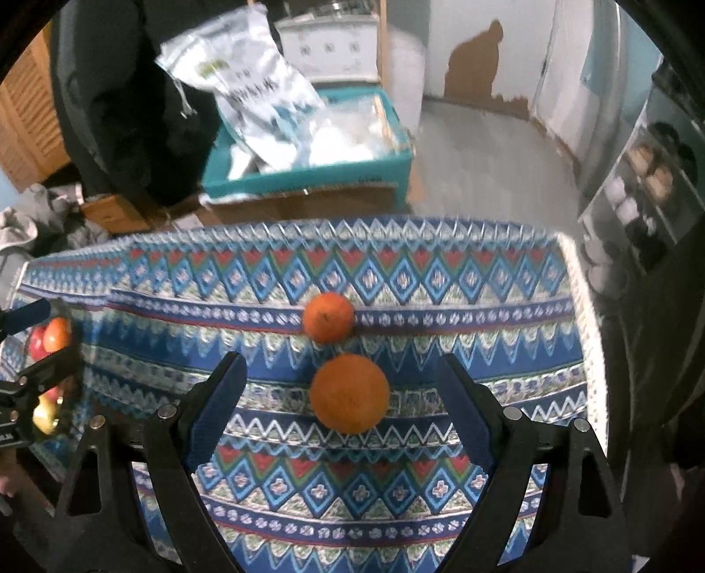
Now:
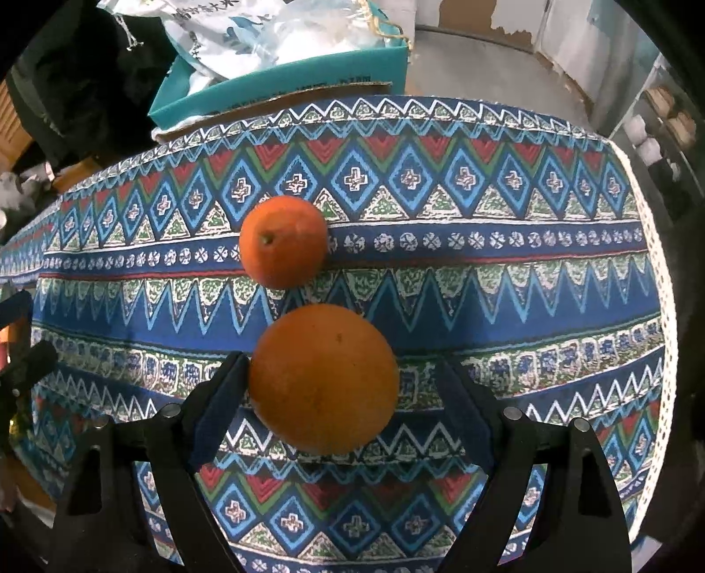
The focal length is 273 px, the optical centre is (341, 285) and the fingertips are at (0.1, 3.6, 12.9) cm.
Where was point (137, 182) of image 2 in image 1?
[211, 254]
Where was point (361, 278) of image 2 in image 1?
[370, 341]
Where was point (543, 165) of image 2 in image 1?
[493, 266]
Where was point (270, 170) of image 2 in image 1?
[317, 268]
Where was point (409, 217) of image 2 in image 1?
[400, 305]
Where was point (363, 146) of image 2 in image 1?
[376, 258]
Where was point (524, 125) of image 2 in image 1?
[484, 237]
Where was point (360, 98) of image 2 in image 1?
[375, 218]
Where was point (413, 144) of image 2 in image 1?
[407, 257]
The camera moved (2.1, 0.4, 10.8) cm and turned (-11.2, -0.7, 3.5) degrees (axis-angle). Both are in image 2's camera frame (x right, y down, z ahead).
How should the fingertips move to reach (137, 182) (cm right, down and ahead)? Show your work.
In image 1: (211, 254)
Lens distortion: too large to triangulate
Estimated depth ~ 16.9 cm
Right of the camera ~ -17.1 cm
Down from the camera ~ -8.6 cm
Offset = (right, down, depth) - fingertips = (-17.1, -8.6, 16.9) - (0.1, 3.6, 12.9) = (-17.2, -12.2, 4.0) cm
Would closing now pinch that exact spot? no
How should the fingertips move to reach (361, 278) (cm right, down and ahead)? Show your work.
In image 1: (370, 341)
Lens distortion: too large to triangulate
Estimated depth ~ 14.9 cm
Right of the camera = (x - centre x) * depth / focal length = (361 - 341) * 14.9 / 273 = 1.1 cm
Down from the camera = (y - centre y) * depth / focal length = (278 - 285) * 14.9 / 273 = -0.4 cm
Offset = (right, down, depth) - fingertips = (1.1, -0.4, 14.9) - (0.1, 3.6, 12.9) = (1.0, -4.0, 2.0) cm
Would closing now pinch that exact spot? no
